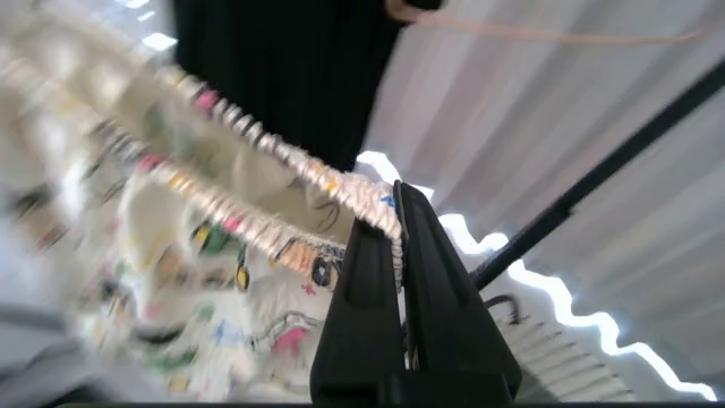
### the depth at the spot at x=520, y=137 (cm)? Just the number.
105.9

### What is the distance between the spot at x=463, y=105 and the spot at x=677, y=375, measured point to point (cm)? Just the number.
120.7

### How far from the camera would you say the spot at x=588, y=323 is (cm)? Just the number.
127.7

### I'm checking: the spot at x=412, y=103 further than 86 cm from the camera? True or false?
true

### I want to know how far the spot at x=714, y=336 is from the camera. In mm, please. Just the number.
1157

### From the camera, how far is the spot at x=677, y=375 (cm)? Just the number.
124.8

